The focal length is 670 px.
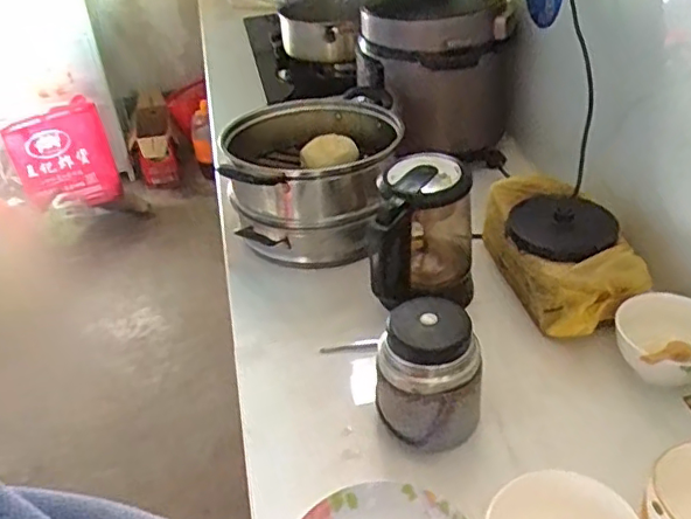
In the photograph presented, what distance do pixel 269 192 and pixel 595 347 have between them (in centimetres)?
48.0

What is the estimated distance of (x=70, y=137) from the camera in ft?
5.926

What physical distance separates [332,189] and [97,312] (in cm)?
110.3

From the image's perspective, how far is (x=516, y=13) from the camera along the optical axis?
1144mm

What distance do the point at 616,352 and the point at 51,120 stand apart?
150.6 centimetres

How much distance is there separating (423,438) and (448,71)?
2.167 feet

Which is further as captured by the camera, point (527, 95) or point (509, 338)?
point (527, 95)

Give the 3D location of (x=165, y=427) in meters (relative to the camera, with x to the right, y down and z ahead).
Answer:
(-0.437, 0.406, 1.628)

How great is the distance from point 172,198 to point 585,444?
1.716 m

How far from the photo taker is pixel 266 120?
1.084 metres

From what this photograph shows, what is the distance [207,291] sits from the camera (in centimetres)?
196.4

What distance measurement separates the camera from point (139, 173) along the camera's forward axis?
2.138 metres

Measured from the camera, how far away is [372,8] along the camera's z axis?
1162mm

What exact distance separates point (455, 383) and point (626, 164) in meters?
0.434

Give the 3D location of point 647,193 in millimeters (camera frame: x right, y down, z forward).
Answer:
(406, -89, 899)

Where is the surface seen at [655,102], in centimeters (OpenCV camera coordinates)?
(39.7, -20.1, 85.5)

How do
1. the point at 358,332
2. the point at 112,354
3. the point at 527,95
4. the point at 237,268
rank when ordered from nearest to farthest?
the point at 358,332 → the point at 237,268 → the point at 527,95 → the point at 112,354

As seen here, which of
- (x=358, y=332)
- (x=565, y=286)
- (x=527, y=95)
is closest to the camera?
(x=565, y=286)

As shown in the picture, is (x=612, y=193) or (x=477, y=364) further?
(x=612, y=193)

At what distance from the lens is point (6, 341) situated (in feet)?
5.975

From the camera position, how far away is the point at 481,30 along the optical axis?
1079 millimetres

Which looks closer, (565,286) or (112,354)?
(565,286)

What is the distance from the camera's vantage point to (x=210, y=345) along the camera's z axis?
1.858 metres
